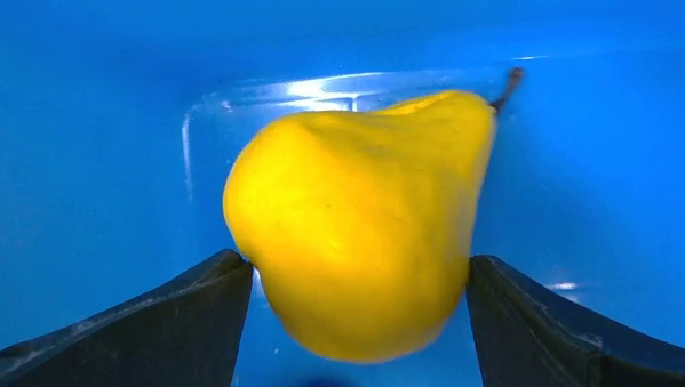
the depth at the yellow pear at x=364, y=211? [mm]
Close to 112 mm.

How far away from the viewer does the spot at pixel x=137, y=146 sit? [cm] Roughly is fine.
Around 16 cm.

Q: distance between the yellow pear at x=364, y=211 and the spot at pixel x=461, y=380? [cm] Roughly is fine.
11 cm or so.

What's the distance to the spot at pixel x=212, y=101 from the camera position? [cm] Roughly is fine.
That's 18 cm.

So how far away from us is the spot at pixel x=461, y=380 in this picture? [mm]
Estimated at 183 mm.

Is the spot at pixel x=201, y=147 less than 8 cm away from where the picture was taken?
no

